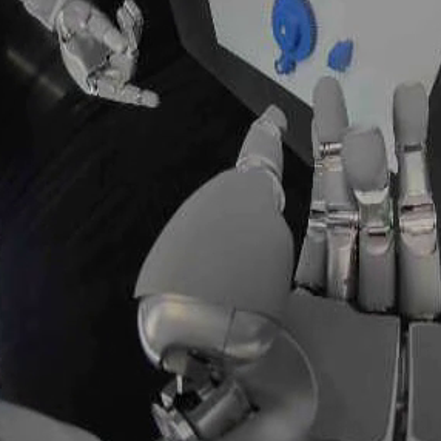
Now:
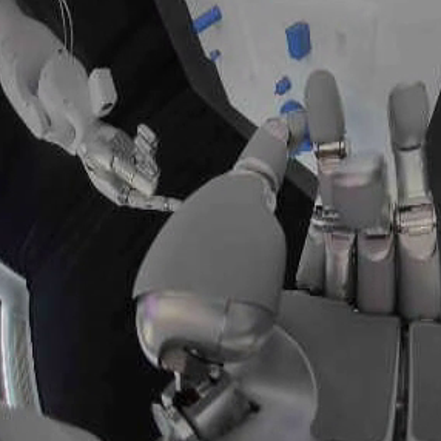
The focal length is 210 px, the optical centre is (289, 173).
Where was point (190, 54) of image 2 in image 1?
out of view
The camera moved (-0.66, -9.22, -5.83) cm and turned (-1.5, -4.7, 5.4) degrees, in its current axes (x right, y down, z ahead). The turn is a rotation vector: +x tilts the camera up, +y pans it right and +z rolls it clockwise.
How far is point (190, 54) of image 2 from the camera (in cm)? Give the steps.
Match in image 1: out of view, so can't triangulate
Estimated depth ≈ 47.0 cm
